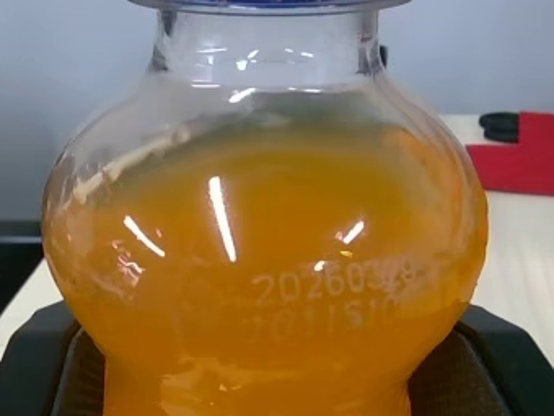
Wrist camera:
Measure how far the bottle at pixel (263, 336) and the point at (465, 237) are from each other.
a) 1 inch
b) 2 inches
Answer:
a
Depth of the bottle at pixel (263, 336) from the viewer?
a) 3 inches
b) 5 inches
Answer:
a
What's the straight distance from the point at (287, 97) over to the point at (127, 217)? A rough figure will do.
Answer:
1 inch
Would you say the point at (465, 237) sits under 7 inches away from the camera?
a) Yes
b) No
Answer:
a
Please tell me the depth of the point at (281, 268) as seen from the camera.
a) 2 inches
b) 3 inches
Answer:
b
